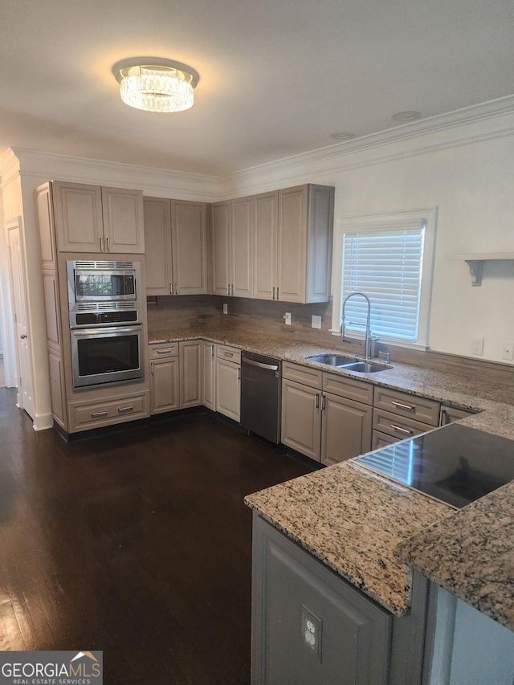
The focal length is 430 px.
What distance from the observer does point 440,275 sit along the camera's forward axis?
3189 mm

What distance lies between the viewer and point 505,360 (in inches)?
112

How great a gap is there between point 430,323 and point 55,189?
332 centimetres

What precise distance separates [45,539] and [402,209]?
3.44m

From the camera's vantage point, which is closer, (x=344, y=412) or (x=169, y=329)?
(x=344, y=412)

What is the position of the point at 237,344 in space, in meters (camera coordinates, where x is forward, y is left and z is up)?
(4.36, 0.20, -0.02)

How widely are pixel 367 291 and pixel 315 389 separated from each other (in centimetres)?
99

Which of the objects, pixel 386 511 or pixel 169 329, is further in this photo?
pixel 169 329

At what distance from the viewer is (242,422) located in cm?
439

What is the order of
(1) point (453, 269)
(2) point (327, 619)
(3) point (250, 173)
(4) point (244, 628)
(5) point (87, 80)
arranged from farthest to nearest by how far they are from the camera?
(3) point (250, 173), (1) point (453, 269), (5) point (87, 80), (4) point (244, 628), (2) point (327, 619)

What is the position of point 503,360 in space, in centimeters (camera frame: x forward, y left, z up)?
(286, -164, -12)

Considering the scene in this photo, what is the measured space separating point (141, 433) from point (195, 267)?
6.52 ft

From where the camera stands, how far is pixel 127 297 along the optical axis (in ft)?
13.8

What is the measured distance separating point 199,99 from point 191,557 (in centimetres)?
282

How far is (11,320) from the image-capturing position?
6133 millimetres

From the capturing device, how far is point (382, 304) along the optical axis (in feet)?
12.0

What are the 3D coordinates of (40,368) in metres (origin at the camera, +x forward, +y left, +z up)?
(4.40, 2.20, -0.26)

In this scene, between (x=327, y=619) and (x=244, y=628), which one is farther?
(x=244, y=628)

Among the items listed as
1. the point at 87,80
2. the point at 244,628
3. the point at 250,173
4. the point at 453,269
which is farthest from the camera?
the point at 250,173

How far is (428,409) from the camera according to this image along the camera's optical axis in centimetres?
267

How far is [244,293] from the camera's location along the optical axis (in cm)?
470

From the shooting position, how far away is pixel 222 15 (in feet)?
6.04

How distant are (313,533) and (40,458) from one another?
331cm
